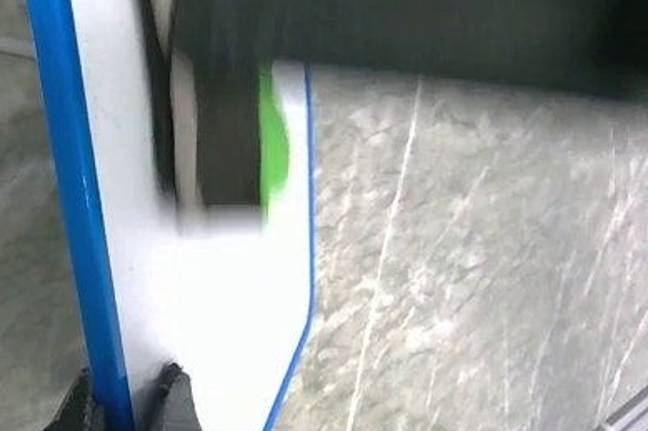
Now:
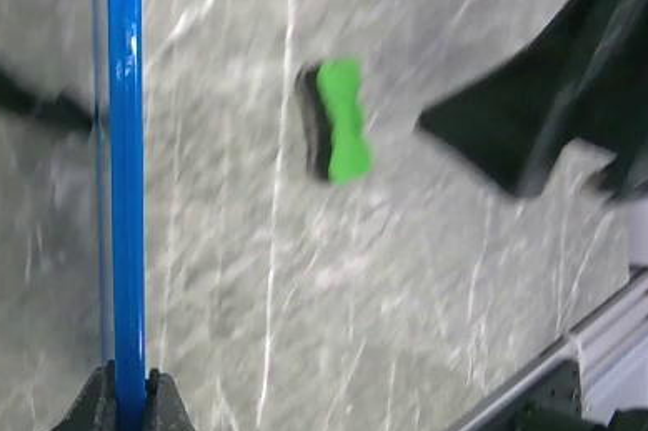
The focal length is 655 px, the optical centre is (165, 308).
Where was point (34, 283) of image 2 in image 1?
hidden
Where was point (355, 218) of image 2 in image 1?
[451, 278]
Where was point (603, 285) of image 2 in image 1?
[639, 377]
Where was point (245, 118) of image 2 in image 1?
[372, 157]
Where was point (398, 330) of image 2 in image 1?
[469, 402]
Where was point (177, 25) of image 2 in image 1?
hidden
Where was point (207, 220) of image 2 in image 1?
[321, 259]
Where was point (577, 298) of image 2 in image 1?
[617, 388]
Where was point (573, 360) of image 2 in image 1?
out of view
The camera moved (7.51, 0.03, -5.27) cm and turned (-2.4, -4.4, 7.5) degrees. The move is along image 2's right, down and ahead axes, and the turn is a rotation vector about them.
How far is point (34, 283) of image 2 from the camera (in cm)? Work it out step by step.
Match in image 1: hidden, so can't triangulate
Depth by eye ~ 32.5 cm
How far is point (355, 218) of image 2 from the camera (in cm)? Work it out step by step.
Match in image 1: (451, 278)
Lens distortion: small
Without the rotation = (451, 278) rotated by (2.4, 4.4, -7.5) degrees = (506, 207)
Parallax in x = 506 - 355 = 151 px
Pixels from centre = 506 - 165 = 341 px
Depth = (focal length * move right - pixels from centre * move ahead) / parallax = (655 * 7.51 - 341 * (-5.27)) / 151 = (4919.05 - (-1797.07)) / 151 = 6716.12 / 151 = 44.5 cm
